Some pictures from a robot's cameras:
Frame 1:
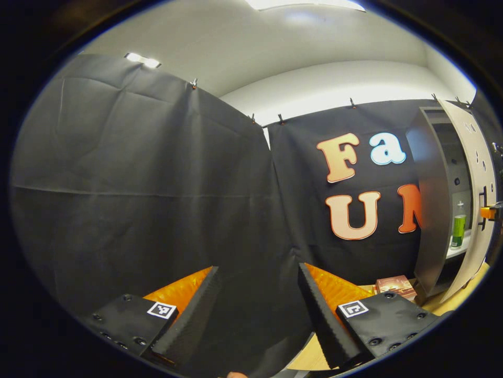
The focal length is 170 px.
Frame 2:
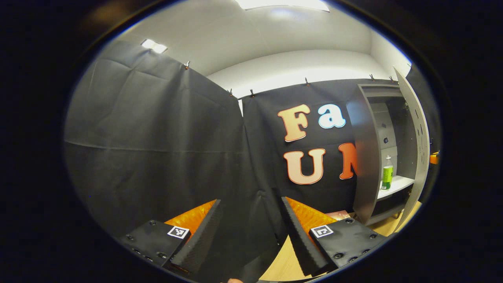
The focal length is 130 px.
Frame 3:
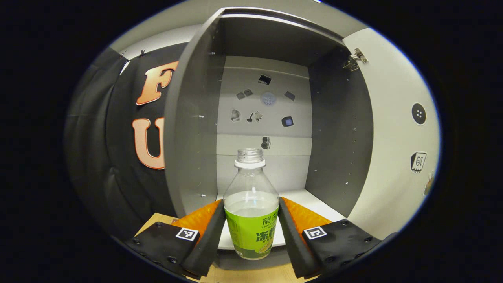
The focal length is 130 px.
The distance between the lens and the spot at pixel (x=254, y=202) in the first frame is 903 mm.
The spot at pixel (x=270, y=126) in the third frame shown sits 436 mm from the camera.
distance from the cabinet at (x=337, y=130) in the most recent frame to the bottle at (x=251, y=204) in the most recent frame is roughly 347 mm
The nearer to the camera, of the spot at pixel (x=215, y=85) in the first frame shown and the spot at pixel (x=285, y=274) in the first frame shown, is the spot at pixel (x=285, y=274) in the first frame shown.
